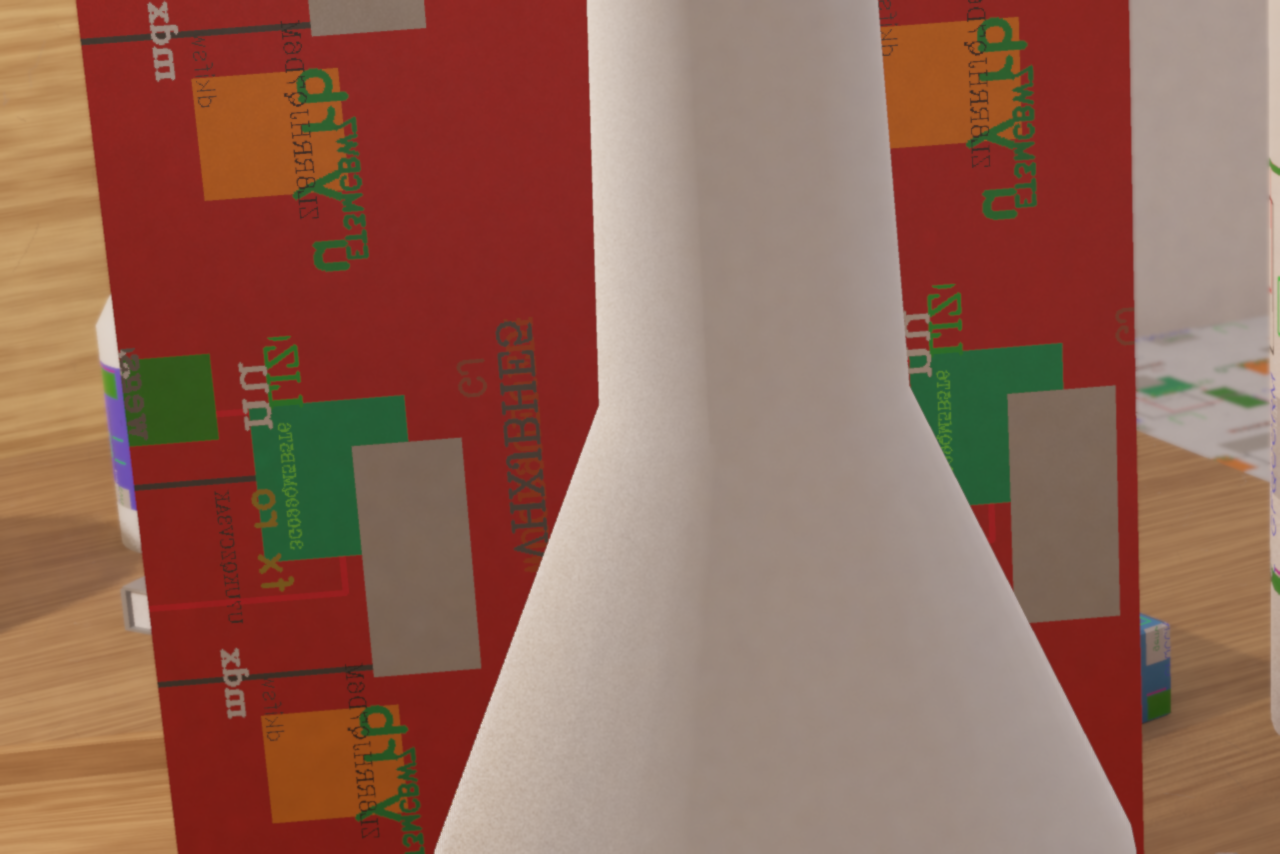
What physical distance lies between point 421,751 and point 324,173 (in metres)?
0.12

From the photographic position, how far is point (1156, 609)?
90.3 cm

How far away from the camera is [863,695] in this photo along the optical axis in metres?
0.29

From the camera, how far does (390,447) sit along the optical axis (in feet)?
1.98

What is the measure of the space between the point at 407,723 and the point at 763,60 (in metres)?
0.35

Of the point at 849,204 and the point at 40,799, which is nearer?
the point at 849,204

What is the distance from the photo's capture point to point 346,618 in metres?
0.61

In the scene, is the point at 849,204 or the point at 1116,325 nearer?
the point at 849,204

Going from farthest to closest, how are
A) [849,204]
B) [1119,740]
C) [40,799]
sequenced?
[40,799]
[1119,740]
[849,204]

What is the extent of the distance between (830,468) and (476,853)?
55 mm

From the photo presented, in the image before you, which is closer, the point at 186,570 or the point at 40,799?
the point at 186,570

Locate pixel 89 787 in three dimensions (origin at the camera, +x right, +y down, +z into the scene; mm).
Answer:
(-149, 97, 819)

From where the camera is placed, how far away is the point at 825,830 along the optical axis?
29.3 cm

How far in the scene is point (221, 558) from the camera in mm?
607

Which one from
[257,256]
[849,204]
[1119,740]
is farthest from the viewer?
[1119,740]

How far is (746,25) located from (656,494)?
4.7 cm

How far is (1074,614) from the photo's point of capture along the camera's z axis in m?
0.62

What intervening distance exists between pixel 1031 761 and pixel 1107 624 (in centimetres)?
32.3

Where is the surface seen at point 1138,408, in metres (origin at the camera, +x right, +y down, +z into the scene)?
(0.563, -0.021, 3.421)

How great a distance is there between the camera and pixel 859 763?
0.966ft

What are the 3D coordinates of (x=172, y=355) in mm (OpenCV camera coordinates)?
(-92, -14, 594)

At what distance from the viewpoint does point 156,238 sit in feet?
1.93
